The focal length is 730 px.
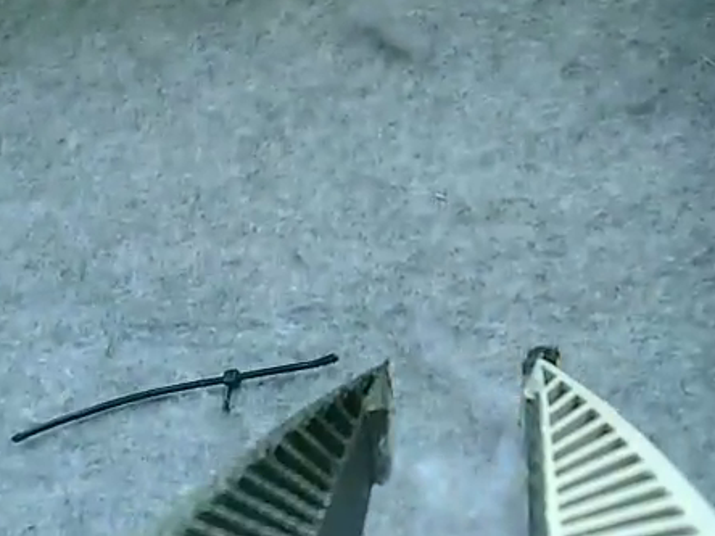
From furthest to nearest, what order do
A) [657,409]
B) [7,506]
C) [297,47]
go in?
[297,47] > [7,506] > [657,409]

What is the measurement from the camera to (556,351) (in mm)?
205

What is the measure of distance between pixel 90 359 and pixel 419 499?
12.0 centimetres

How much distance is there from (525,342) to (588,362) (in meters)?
0.019

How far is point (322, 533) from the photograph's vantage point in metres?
0.099

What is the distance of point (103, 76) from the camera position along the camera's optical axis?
0.975 ft

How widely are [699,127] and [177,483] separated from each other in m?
0.193

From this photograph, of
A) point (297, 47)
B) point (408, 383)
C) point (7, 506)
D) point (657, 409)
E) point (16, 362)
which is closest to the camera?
point (657, 409)

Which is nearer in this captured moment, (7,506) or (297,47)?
(7,506)

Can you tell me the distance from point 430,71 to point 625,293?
105 mm

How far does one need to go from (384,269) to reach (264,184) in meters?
0.056

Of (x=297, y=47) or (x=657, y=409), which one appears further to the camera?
(x=297, y=47)

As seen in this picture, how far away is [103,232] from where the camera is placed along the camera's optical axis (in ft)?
0.877

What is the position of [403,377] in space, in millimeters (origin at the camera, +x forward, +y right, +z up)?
(215, 14, -33)

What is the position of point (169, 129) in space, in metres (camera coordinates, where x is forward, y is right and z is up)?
(0.278, -0.069, 0.051)

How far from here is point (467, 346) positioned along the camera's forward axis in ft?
0.700

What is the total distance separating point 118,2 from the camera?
31.2 cm

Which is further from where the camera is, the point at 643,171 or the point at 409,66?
the point at 409,66

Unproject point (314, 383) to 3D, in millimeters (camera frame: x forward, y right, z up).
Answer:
(222, -13, -35)

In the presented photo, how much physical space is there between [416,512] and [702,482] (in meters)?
0.076

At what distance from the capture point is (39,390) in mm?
249

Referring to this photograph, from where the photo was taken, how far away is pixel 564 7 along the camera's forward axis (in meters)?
0.251

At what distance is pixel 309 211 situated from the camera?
0.247 m
